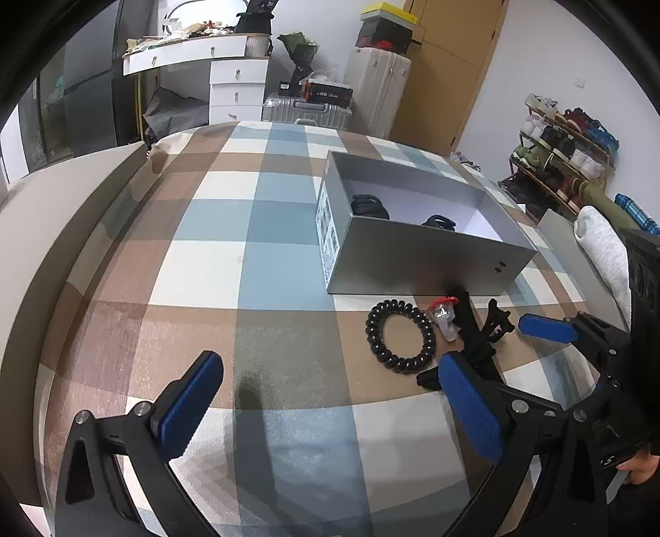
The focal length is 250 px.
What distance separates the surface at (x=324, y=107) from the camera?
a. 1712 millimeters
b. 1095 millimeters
b.
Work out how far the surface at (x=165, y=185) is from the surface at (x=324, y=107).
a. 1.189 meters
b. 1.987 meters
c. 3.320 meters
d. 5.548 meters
a.
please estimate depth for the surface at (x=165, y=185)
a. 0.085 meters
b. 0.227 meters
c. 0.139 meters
b.
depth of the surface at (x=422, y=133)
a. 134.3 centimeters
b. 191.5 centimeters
b.
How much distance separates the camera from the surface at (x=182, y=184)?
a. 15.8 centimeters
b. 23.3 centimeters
b.
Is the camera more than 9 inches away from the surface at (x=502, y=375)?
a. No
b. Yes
a.
